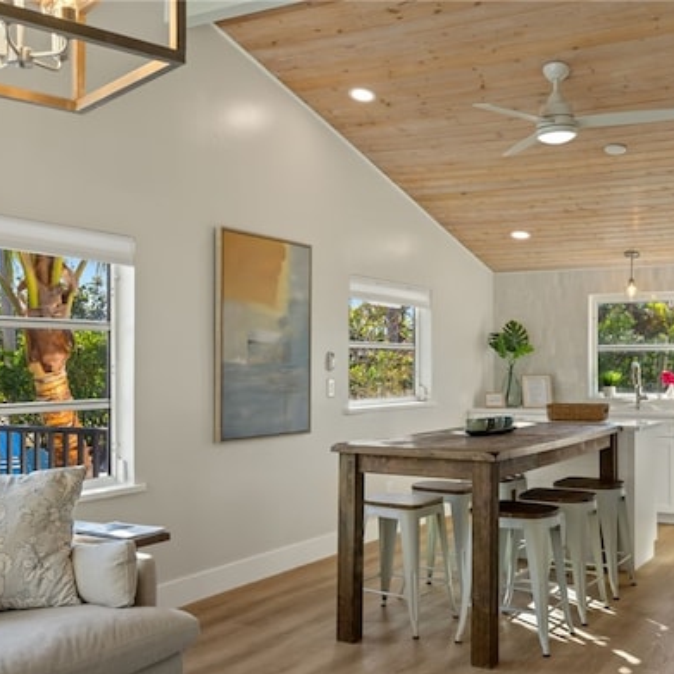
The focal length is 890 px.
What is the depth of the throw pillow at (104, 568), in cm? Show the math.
Endpoints: (104, 539), (104, 607)
Actual size ≈ 22.6 cm
Size in pixels = 607 - 539 = 68 px
Distance = focal length · actual size / size in pixels = 890 · 22.6 / 68 = 295.8 cm
